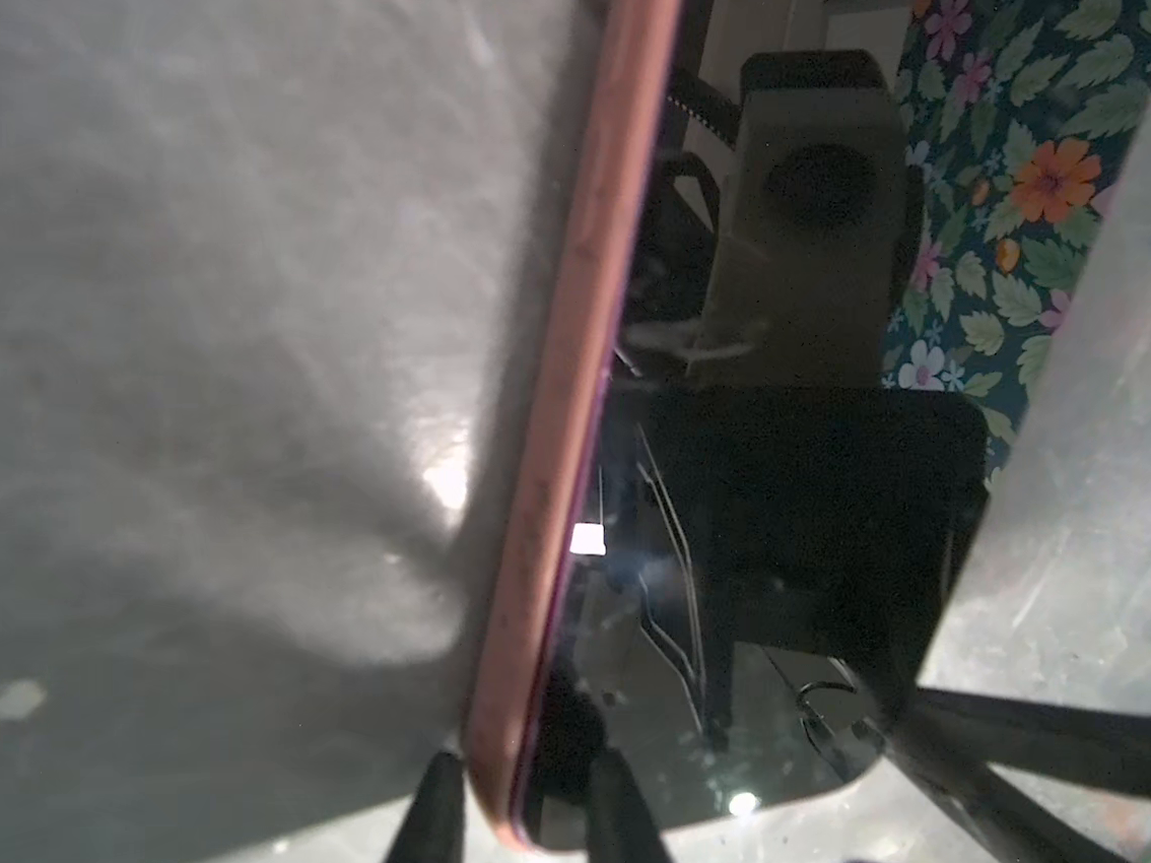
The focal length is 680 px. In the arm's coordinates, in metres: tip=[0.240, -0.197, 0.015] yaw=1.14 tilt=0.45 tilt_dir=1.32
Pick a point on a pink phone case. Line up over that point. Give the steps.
Pink phone case: at (605, 210)
Spot straight below the gripper: (521, 794)
Offset right in the picture ≈ 0.011 m
Offset up in the picture ≈ 0.072 m
Picture right, in the arm's axes = (cos(yaw), sin(yaw)) = (cos(1.14), sin(1.14)) = (0.418, 0.909)
Picture up, in the arm's axes = (-sin(yaw), cos(yaw)) = (-0.909, 0.418)
Move = offset right · picture right + offset up · picture up = 0.011 · (0.418, 0.909) + 0.072 · (-0.909, 0.418) = (-0.061, 0.040) m
New position = tip + move = (0.240, -0.197) + (-0.061, 0.040) = (0.179, -0.157) m
Distance to move = √((-0.061)² + 0.040²) = 0.073 m
Already lined up (within 0.02 m)? 0.073 ≥ 0.02, so no
